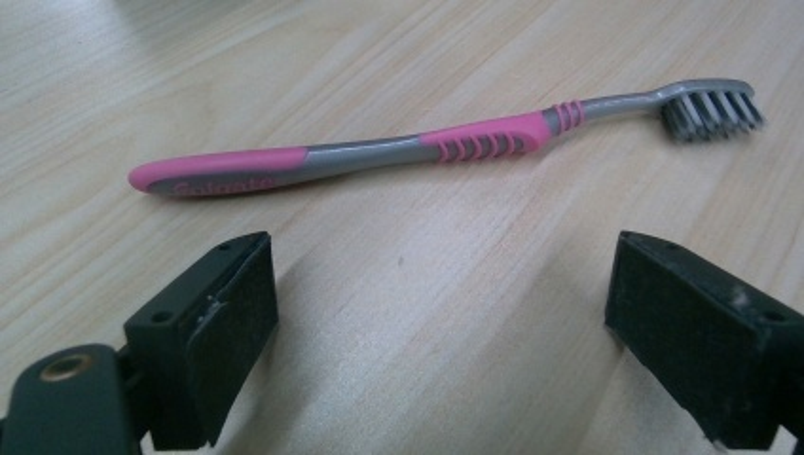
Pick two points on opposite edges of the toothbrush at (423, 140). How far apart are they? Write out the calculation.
True span ≈ 18.1 cm
Endpoints: (129, 174), (750, 104)
Span in the image = √((750 - 129)² + (174 - 104)²) = 625 px
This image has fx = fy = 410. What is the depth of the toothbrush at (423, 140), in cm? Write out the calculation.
Depth = focal length × true span / span in the image = 410 × 18.1 / 625 = 11.9 cm
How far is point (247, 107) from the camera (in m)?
0.133
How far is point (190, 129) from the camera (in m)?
0.129
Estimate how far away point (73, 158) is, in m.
0.123
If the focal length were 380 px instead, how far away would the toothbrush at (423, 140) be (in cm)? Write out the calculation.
Depth = focal length × true span / span in the image = 380 × 18.1 / 625 = 11.0 cm
